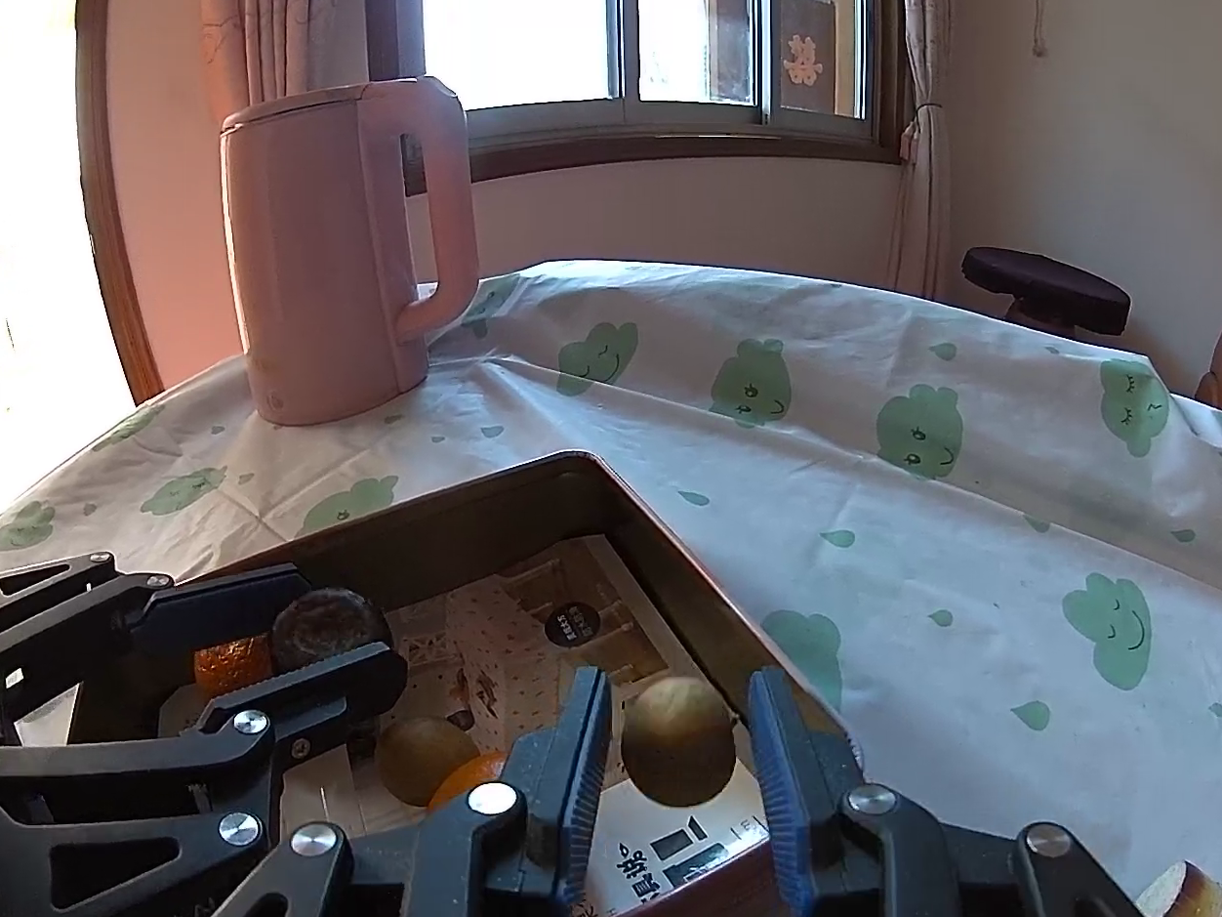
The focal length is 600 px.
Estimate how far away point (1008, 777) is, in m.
0.148
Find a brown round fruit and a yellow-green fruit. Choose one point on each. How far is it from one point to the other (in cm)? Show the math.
Brown round fruit: at (317, 625), depth ~ 13.2 cm
Yellow-green fruit: at (675, 744), depth ~ 10.2 cm
Offset in the image plane ~ 9.2 cm
Depth offset = 13.2 - 10.2 = 3.0 cm
Distance = sqrt(offset in the image plane**2 + depth offset**2) = sqrt(9.2**2 + 3.0**2) = 9.7 cm
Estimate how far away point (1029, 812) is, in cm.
13.8
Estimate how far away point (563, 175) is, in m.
1.097
